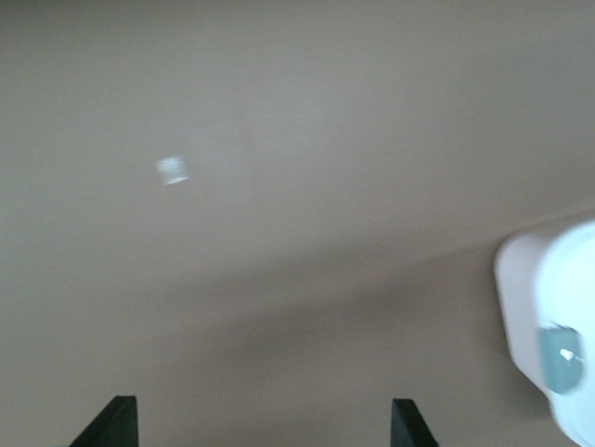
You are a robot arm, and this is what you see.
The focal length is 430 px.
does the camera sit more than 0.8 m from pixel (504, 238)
no
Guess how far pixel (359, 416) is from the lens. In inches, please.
21.7 in
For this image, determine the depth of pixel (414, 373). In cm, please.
55.0 cm
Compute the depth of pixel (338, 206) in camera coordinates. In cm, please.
52.2 cm
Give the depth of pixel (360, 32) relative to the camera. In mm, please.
504 mm
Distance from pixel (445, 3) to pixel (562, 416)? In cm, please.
46.3 cm
